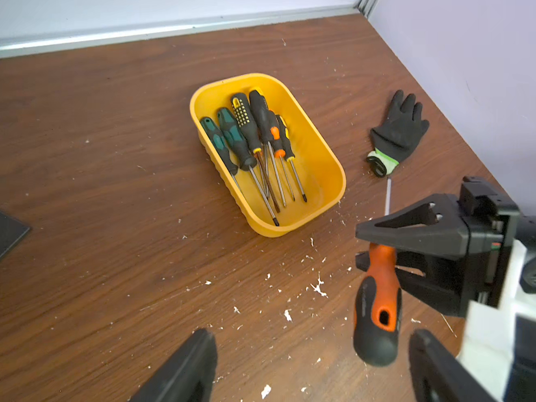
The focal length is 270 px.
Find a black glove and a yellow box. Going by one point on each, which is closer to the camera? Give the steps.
Black glove: pixel (396, 136), depth ≈ 56.6 cm
Yellow box: pixel (323, 177), depth ≈ 46.0 cm
Comparison: 46.0 < 56.6
Closer: yellow box
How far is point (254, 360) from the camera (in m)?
0.338
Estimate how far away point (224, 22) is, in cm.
57.8
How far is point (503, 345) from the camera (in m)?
0.124
